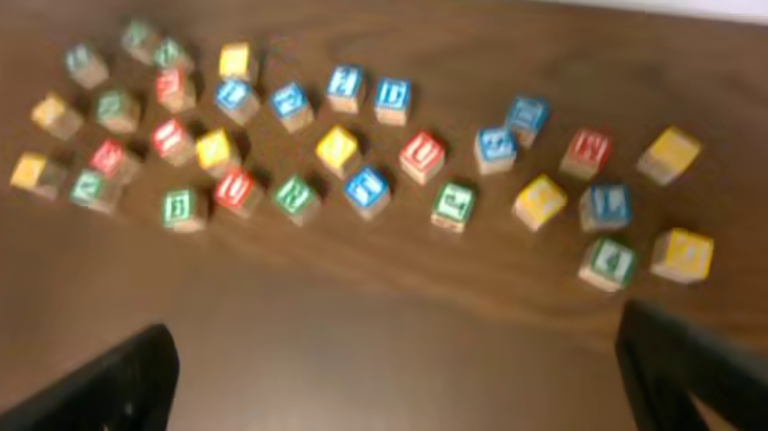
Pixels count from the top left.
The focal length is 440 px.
Looking at the picture, what's the actual width of the yellow-faced cube seen at (541, 201)? Answer in inches. Leave out the unit.
Answer:
1.6
From this vantage point, how far off is the yellow-faced cube seen at (541, 201)? Answer in inches. Leave out the unit.
Answer:
14.5
